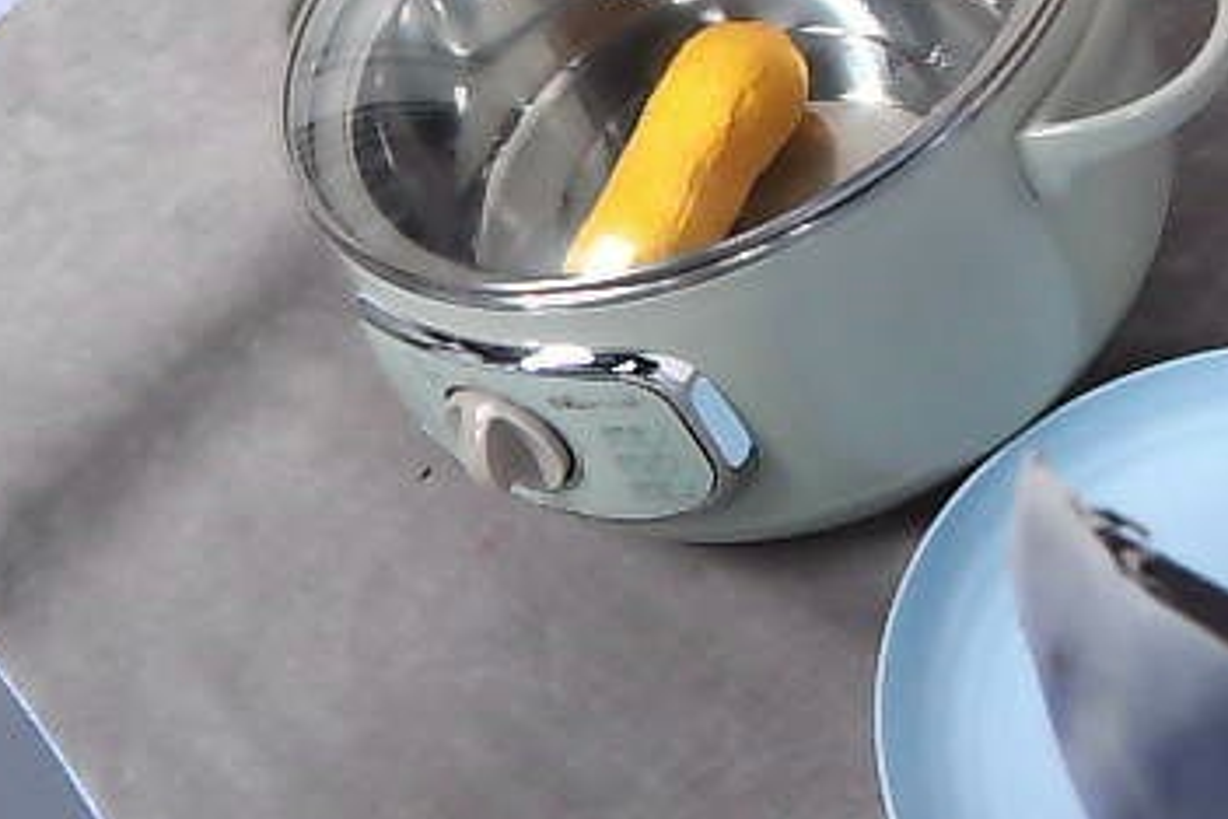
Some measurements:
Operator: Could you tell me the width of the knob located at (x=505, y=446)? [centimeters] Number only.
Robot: 3.5
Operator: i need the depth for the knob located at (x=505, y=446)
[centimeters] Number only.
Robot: 40.3
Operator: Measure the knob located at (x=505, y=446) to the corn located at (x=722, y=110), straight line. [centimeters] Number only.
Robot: 12.5
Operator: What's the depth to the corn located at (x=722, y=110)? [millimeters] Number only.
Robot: 461
